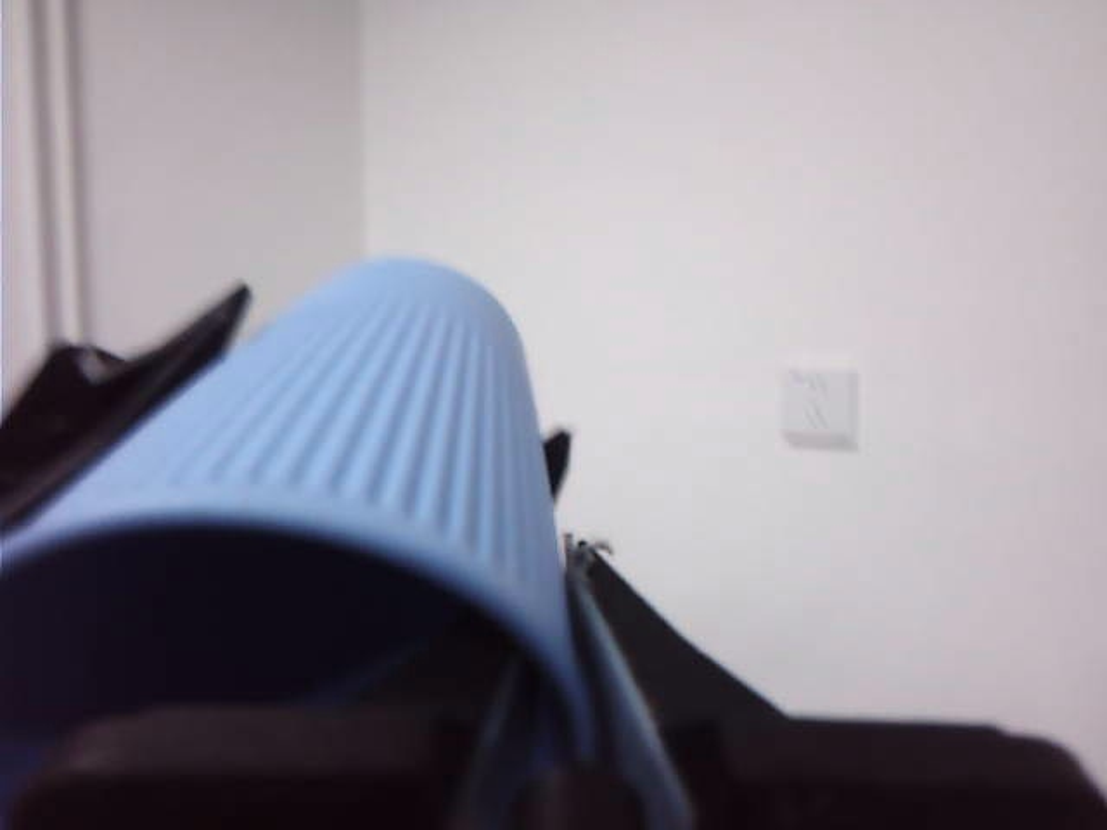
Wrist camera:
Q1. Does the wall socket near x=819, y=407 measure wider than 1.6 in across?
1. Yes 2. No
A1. 1.

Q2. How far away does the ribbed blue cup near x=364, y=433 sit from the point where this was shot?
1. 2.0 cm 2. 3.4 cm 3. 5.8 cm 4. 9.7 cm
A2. 4.

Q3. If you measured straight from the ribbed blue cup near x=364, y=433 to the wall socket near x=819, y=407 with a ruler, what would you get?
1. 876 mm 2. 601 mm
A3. 1.

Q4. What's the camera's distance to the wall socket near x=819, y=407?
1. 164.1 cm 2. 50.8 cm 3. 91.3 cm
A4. 3.

